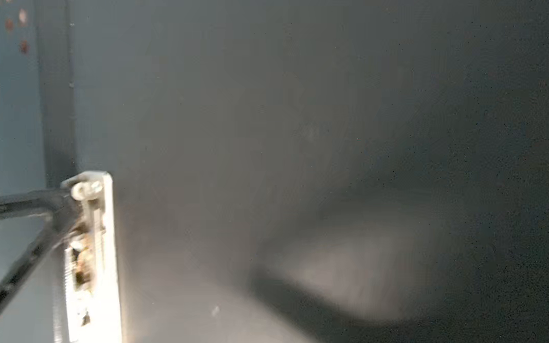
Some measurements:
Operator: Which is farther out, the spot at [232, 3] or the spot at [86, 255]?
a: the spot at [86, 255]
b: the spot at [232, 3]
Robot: a
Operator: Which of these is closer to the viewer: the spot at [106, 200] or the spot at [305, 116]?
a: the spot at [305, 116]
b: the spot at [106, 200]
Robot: a
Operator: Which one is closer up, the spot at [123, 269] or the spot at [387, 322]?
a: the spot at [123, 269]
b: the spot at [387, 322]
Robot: b
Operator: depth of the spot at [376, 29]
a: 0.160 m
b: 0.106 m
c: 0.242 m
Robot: b
